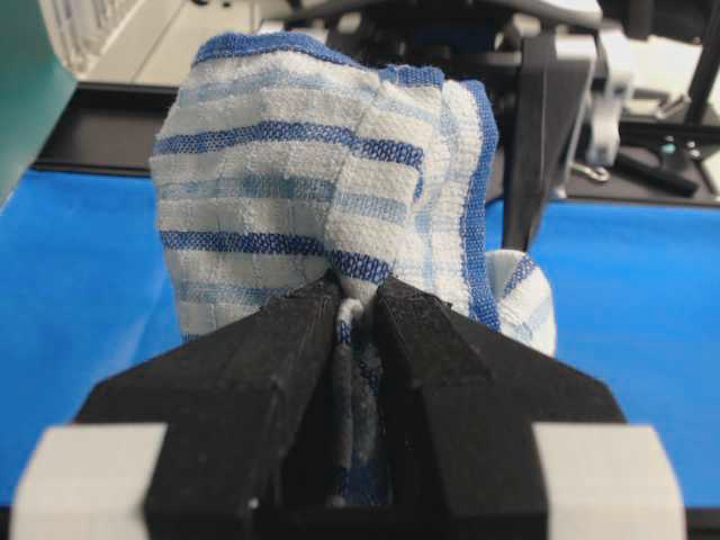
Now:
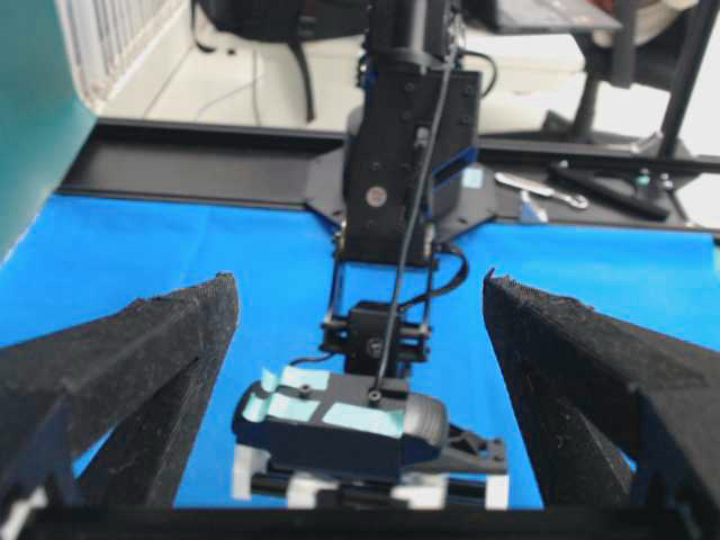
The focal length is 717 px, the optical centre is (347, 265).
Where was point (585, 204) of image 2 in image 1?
[606, 176]
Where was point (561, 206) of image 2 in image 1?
[580, 179]
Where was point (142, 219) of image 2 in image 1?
[125, 198]
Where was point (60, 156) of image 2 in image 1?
[36, 127]
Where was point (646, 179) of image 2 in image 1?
[671, 148]
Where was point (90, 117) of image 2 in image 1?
[71, 82]
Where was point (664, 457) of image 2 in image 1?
on the gripper
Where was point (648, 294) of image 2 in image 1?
[677, 280]
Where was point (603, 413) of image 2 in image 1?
on the gripper
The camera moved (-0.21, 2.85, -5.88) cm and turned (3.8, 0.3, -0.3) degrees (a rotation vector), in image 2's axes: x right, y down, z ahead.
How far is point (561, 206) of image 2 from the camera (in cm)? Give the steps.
In image 1: (580, 179)
Lens distortion: small
Corrected for the turn = (580, 179) rotated by (-3.8, -0.3, 0.3) degrees = (575, 228)
Shift in y = 228 - 206 = 22 px
Pixels from centre = 228 - 265 = -37 px
Depth = (focal length × move down - pixels from centre × move ahead) / shift = (717 × 2.85 - (-37) × (-5.88)) / 22 = (2043.45 - 217.56) / 22 = 1825.89 / 22 = 83.0 cm
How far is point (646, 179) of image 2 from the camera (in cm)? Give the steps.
In image 1: (671, 148)
Lens distortion: small
Corrected for the turn = (671, 148) rotated by (-3.8, -0.3, 0.3) degrees = (664, 198)
Shift in y = 198 - 179 = 19 px
Pixels from centre = 198 - 265 = -67 px
Depth = (focal length × move down - pixels from centre × move ahead) / shift = (717 × 2.85 - (-67) × (-5.88)) / 19 = (2043.45 - 393.96) / 19 = 1649.49 / 19 = 86.8 cm
